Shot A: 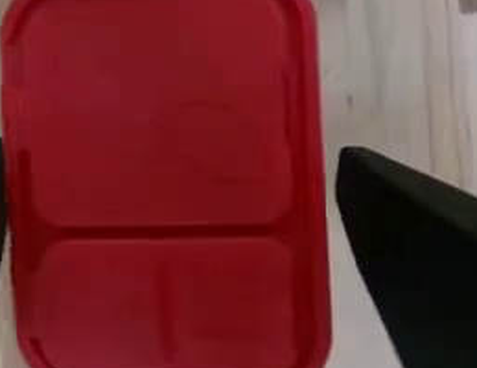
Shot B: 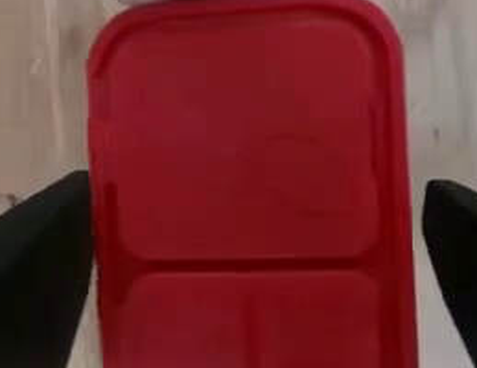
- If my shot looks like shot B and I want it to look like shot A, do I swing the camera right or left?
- right
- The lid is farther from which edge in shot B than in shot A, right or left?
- left
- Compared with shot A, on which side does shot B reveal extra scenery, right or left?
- left
